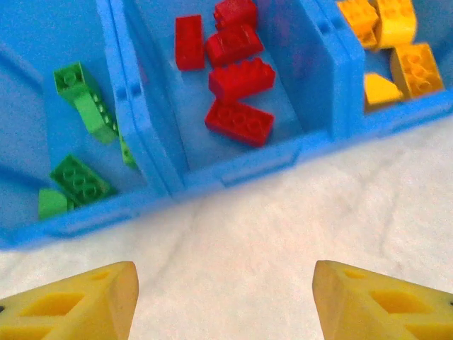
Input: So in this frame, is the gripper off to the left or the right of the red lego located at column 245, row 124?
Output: left
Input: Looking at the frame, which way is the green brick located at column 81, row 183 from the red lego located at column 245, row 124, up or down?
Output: down
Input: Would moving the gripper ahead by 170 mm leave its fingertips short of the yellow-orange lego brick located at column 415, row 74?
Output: yes
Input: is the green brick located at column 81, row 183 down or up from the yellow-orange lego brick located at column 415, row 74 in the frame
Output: down
